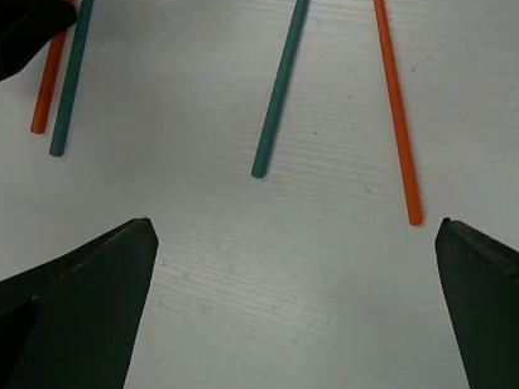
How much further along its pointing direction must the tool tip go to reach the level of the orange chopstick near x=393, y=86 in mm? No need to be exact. ~121 millimeters.
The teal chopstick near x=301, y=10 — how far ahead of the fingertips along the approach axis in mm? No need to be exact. ~162 millimeters.
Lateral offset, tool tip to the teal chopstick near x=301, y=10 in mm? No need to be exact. Right 4 millimeters.
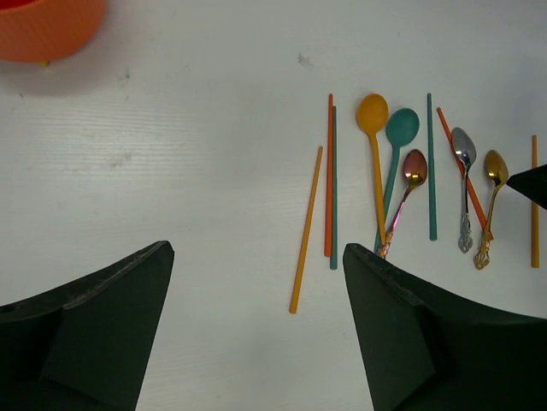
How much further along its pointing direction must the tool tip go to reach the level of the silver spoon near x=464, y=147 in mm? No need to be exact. ~250 millimeters.
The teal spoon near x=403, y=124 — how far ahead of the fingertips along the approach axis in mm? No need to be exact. ~249 millimeters.
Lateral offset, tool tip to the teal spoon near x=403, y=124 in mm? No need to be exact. Right 163 millimeters.
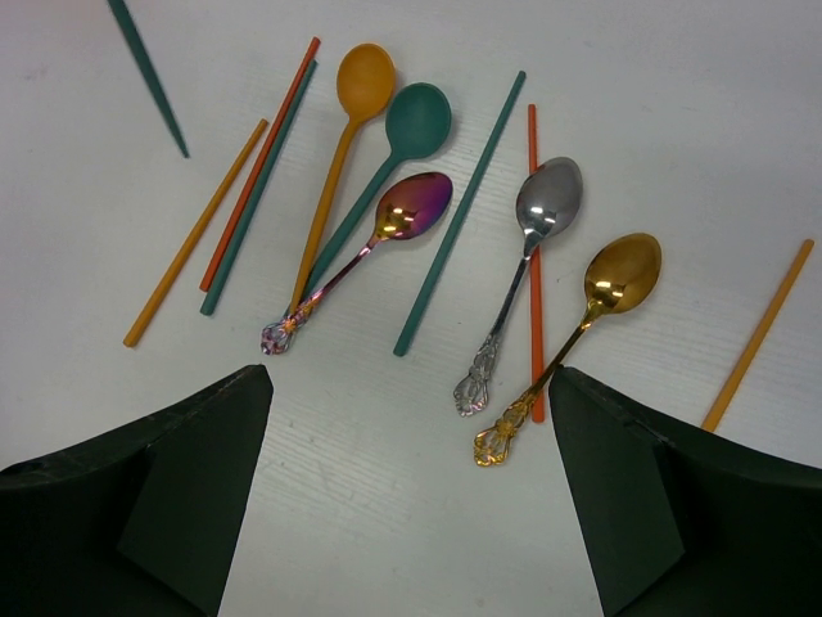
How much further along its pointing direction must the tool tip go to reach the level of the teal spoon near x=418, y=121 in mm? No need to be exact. ~201 millimeters.
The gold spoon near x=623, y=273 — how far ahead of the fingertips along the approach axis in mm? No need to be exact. ~112 millimeters.
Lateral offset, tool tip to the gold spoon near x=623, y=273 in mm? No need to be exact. Right 117 millimeters.
